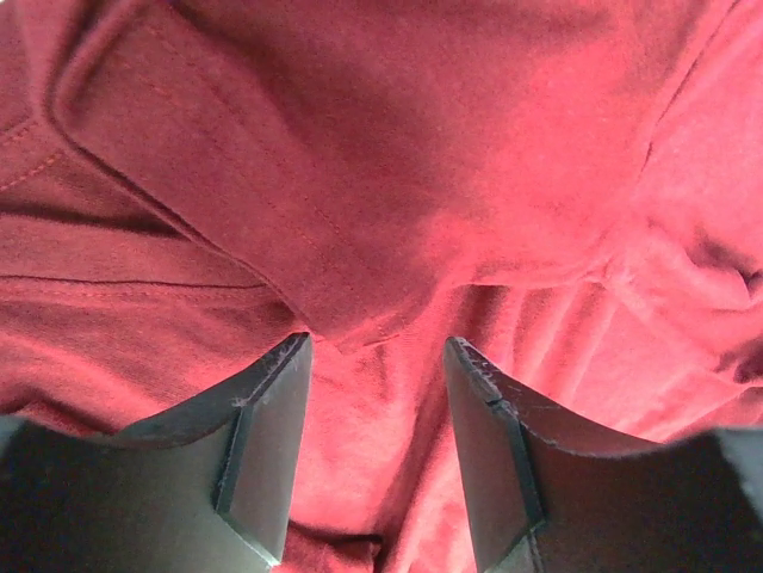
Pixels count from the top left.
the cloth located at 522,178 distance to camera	12.6 cm
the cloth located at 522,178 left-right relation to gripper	right
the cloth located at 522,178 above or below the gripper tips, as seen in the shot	above
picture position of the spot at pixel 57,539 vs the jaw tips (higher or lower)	lower
